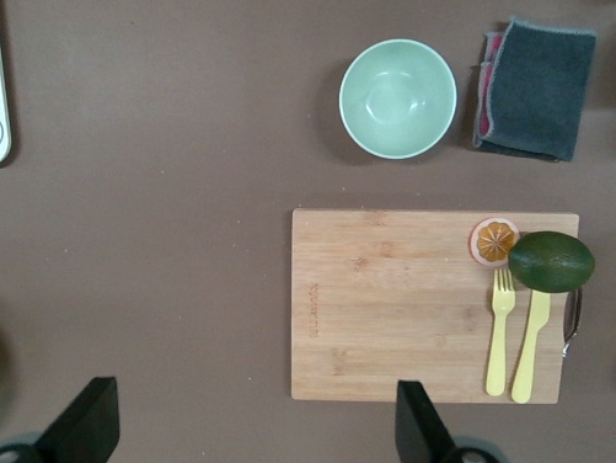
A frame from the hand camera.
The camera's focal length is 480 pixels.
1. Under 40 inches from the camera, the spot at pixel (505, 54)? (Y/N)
Y
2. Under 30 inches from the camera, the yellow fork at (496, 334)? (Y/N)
Y
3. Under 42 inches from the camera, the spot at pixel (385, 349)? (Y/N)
Y
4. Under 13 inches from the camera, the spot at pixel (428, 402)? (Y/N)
Y
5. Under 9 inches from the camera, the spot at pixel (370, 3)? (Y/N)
N
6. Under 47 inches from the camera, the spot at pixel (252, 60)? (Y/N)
Y
